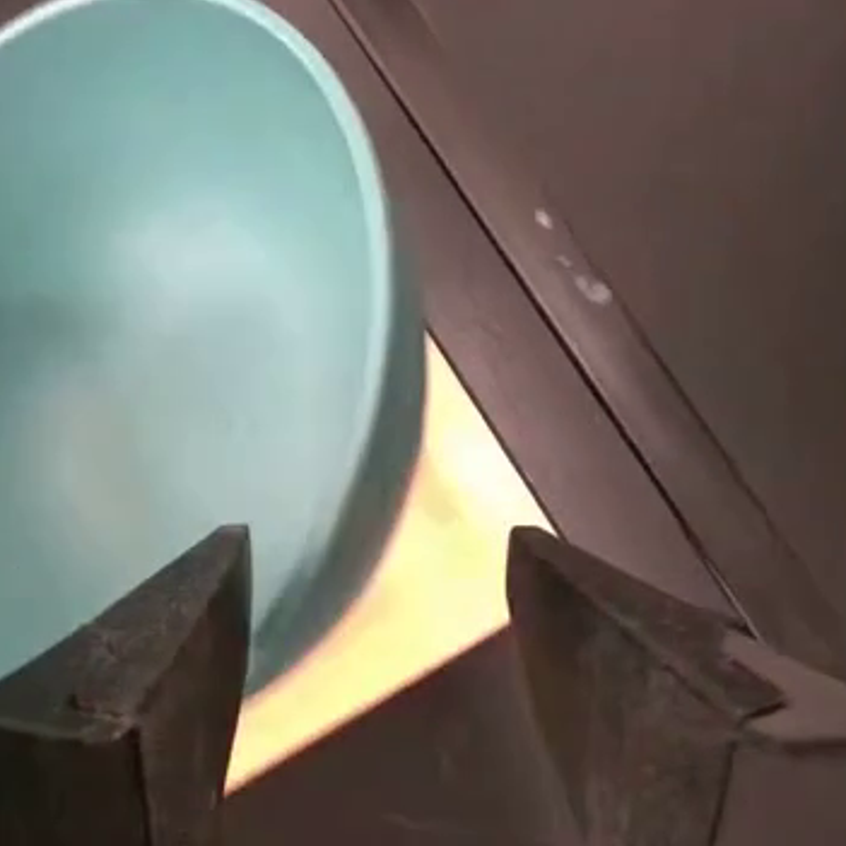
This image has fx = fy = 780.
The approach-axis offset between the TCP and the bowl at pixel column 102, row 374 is 84 millimeters.
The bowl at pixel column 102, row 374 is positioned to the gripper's left.
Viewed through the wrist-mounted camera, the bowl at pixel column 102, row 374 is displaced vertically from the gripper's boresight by 2 millimeters up.
